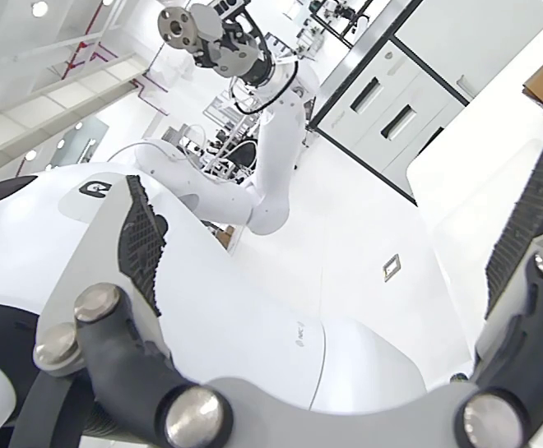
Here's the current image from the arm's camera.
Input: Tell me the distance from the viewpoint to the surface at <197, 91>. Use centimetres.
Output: Looks like 598.6 centimetres.
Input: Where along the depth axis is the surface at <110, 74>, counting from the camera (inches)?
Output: Maybe 246.8 inches.
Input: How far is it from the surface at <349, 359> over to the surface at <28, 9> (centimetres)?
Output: Somewhere around 607.8 centimetres.
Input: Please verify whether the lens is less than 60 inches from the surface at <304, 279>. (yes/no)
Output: No
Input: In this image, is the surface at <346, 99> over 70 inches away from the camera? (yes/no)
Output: No
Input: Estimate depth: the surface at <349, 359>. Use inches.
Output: 21.3 inches, roughly.
